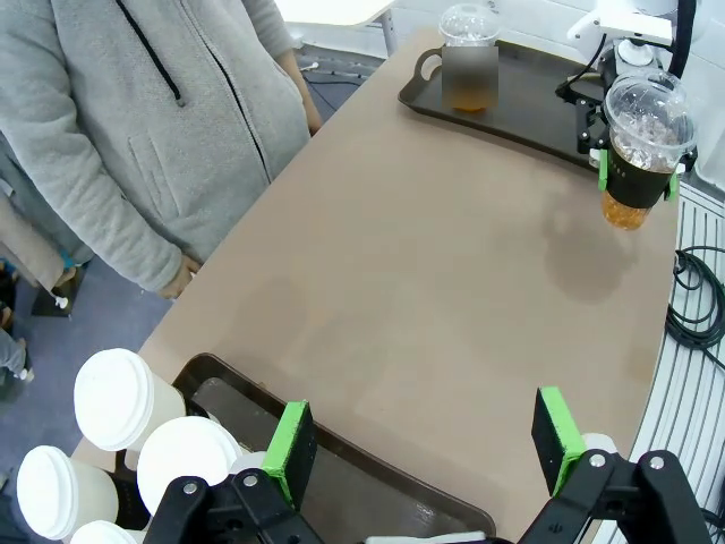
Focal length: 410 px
Operator: Estimate how far from the lens the spot at (486, 371) is. A rough figure will do. Tell me briefly.
Robot: Somewhere near 43 centimeters.
Operator: Give me the range from the camera to the spot at (375, 424). A rough figure will do. Tell me briefly.
Robot: Roughly 42 centimeters from the viewpoint.
Operator: Measure the straight-line distance from the spot at (393, 500) to the white cups seen at (113, 396). A rough figure will do. Answer in a sentence.
Robot: They're about 28 centimeters apart.
Operator: how far is the spot at (139, 311) from the spot at (486, 371) in real life
A rough figure will do. Tell me briefly.
Robot: Close to 158 centimeters.
Operator: How distant is the spot at (511, 132) from the spot at (250, 401)? A rough figure will do. Tell me briefly.
Robot: About 52 centimeters, straight-line.
